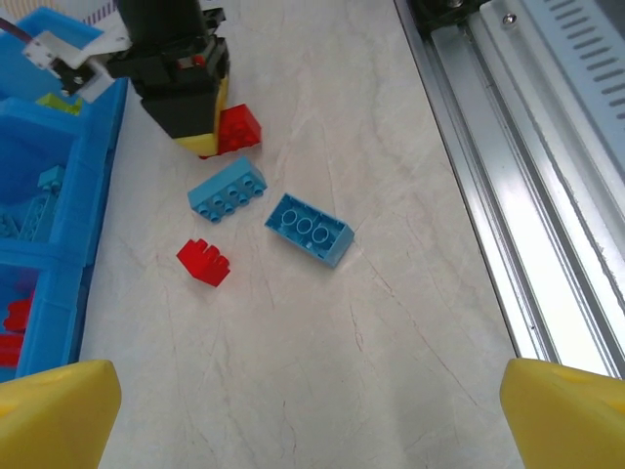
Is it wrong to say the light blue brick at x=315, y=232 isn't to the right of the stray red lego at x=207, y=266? yes
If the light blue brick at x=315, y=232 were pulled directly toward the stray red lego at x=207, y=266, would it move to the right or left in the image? left
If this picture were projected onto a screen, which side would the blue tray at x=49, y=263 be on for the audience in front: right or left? left
